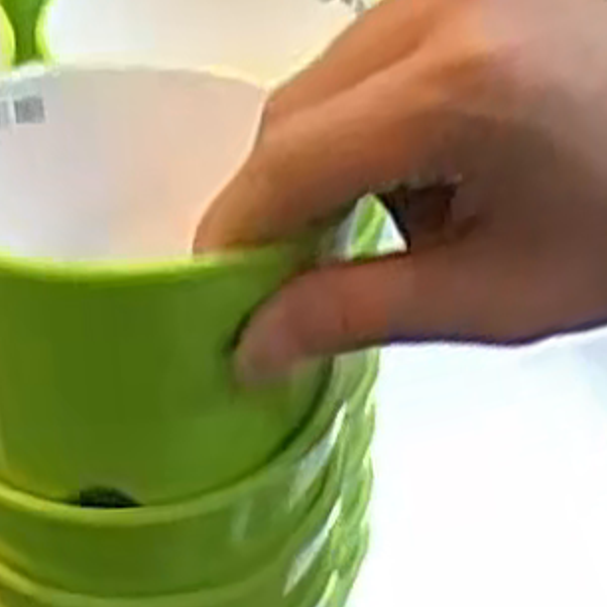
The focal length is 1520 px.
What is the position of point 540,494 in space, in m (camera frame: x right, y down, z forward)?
(0.113, 0.092, 0.733)

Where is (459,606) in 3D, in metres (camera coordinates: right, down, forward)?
(0.076, 0.147, 0.738)

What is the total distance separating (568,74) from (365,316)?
62 mm

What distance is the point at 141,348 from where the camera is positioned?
12.52 inches

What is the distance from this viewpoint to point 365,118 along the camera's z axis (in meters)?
0.29

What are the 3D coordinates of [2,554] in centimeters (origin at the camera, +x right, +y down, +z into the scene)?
(-7.4, 6.2, 36.9)

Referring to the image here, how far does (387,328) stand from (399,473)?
0.38m

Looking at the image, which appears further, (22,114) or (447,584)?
(447,584)

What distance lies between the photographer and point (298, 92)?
30.6 centimetres

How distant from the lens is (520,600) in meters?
0.75

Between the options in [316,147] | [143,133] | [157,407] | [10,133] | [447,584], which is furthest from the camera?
[447,584]

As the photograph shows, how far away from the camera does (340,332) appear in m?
0.32

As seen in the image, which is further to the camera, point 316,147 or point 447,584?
point 447,584

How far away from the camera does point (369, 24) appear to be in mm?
307

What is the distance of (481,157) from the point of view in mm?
293

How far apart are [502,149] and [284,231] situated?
0.05 metres

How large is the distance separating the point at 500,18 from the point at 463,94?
16 millimetres

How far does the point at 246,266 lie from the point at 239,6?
0.841 feet

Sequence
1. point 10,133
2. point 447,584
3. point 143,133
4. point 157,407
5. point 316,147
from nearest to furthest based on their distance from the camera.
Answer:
point 316,147
point 157,407
point 10,133
point 143,133
point 447,584

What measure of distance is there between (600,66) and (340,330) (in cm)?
7.2

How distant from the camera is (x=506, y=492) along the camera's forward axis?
2.372 ft

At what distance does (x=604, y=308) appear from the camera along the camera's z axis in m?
0.32

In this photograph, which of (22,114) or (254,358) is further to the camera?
(22,114)
